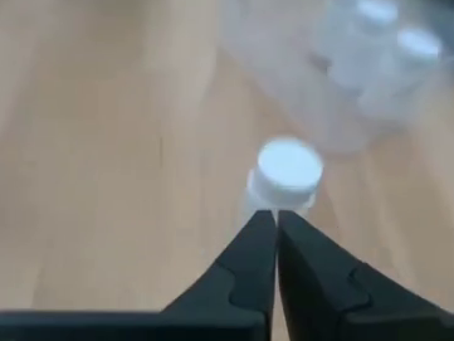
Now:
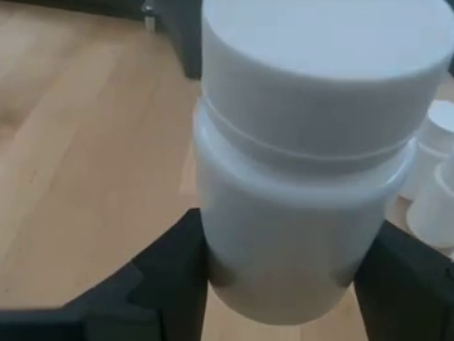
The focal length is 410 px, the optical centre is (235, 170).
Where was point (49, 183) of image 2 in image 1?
[27, 68]
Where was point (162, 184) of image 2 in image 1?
[128, 63]
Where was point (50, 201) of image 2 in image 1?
[32, 81]
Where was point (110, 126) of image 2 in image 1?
[70, 24]
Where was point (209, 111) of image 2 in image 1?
moved
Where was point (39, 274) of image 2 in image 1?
[38, 130]
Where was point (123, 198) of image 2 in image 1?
[97, 75]
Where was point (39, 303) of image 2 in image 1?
[45, 149]
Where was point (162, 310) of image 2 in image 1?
on the gripper
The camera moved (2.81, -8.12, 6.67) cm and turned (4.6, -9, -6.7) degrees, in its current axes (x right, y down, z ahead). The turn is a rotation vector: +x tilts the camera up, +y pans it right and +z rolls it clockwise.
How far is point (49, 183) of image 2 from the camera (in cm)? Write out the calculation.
Same point in image 1: (27, 68)
Lens distortion: small
Corrected for the turn = (27, 68) rotated by (-4.6, 9, 6.7) degrees = (115, 89)
Parallax in y = 89 - 183 = -94 px
Pixels from centre = 89 - 170 = -81 px
Depth = (focal length * move down - pixels from centre * move ahead) / parallax = (410 * (-8.12) - (-81) * 6.67) / (-94) = (-3329.2 - (-540.27)) / (-94) = -2788.93 / (-94) = 29.7 cm
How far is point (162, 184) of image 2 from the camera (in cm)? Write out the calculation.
Same point in image 1: (128, 63)
Lens distortion: small
Corrected for the turn = (128, 63) rotated by (-4.6, 9, 6.7) degrees = (206, 92)
Parallax in y = 92 - 184 = -92 px
Pixels from centre = 92 - 170 = -78 px
Depth = (focal length * move down - pixels from centre * move ahead) / parallax = (410 * (-8.12) - (-78) * 6.67) / (-92) = (-3329.2 - (-520.26)) / (-92) = -2808.94 / (-92) = 30.5 cm
